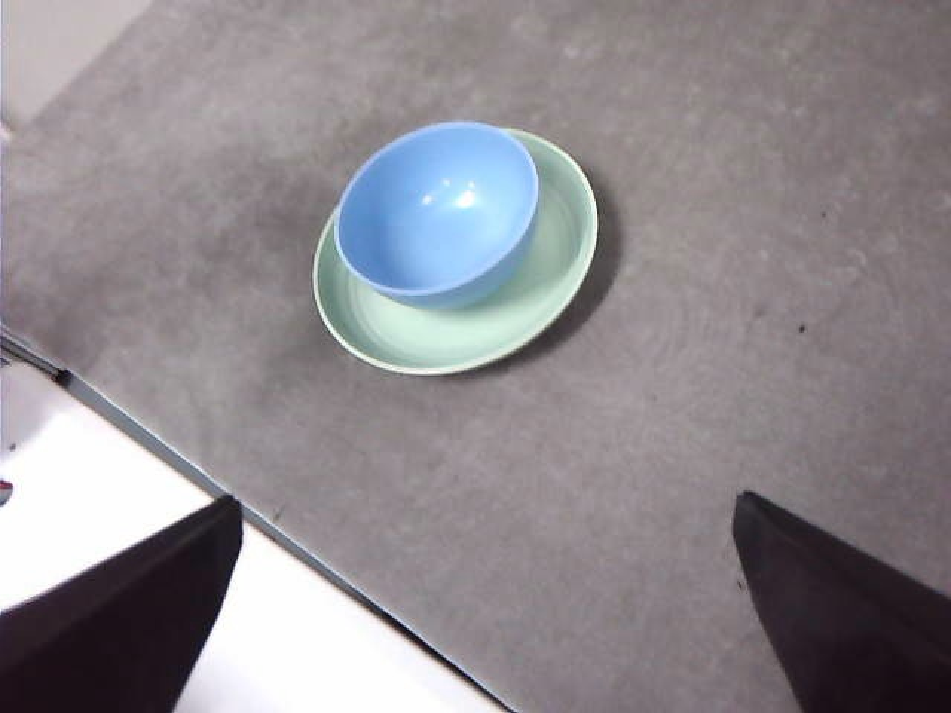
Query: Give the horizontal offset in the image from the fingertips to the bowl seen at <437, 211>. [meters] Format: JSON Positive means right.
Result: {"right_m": -0.036}
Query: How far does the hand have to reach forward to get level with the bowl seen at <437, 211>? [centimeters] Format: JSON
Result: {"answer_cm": 37.9}
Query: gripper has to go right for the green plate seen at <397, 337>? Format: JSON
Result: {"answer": false}
